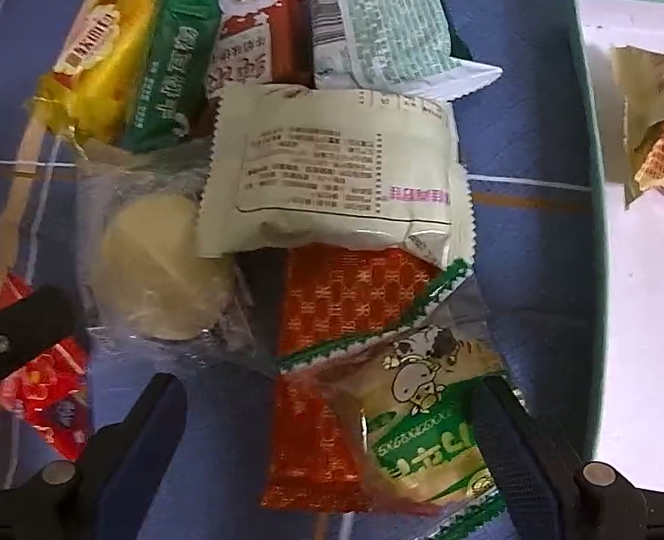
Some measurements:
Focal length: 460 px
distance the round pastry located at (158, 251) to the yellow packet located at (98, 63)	11 centimetres
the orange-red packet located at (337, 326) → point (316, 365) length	2 centimetres
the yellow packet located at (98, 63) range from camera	18 centimetres
